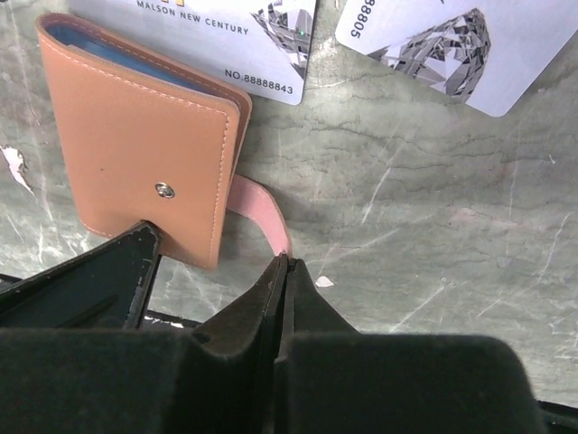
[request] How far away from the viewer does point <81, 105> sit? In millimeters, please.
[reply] 142 millimeters
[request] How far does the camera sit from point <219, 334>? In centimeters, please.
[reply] 7.6 centimeters
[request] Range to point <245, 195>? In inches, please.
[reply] 6.9 inches
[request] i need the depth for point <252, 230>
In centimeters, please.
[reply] 19.2 centimeters
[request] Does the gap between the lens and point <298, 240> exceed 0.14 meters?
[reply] yes
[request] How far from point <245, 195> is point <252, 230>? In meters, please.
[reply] 0.023 meters
